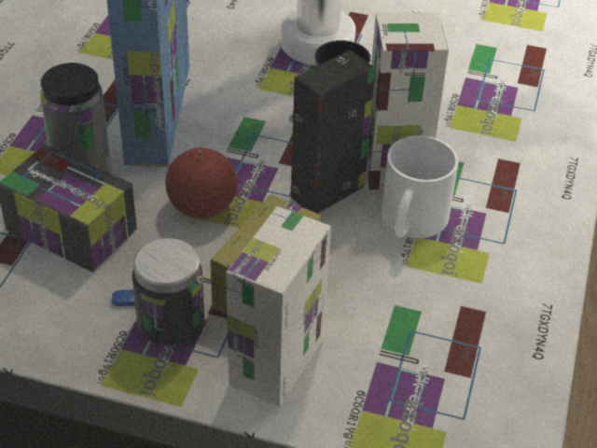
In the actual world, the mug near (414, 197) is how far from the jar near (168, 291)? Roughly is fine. The distance from the mug near (414, 197) to the jar near (168, 291) is 0.3 m.
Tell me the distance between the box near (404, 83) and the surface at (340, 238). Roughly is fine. Measured point to point, the box near (404, 83) and the surface at (340, 238) are 0.2 m apart.
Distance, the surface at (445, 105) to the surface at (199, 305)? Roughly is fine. Going straight from the surface at (445, 105) to the surface at (199, 305) covers 0.5 m.
